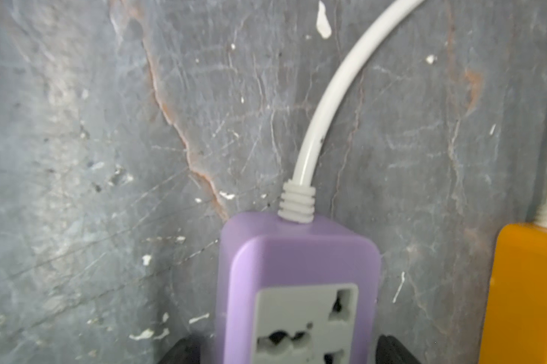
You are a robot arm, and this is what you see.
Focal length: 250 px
> With equal real widths, which would appear narrower in the image: the purple power strip at (295, 255) or the orange power strip at (526, 294)?
The orange power strip
> If the image were rotated 90 degrees clockwise, would the purple power strip at (295, 255) be below or above the orange power strip at (526, 294)?
Above
> Reading the image from left to right, which do you come to first, the purple power strip at (295, 255) or the orange power strip at (526, 294)?
The purple power strip
> Imagine walking toward the camera from a point far beyond both objects along its line of sight. Which would you reach first, the orange power strip at (526, 294) or the purple power strip at (295, 255)?
The orange power strip
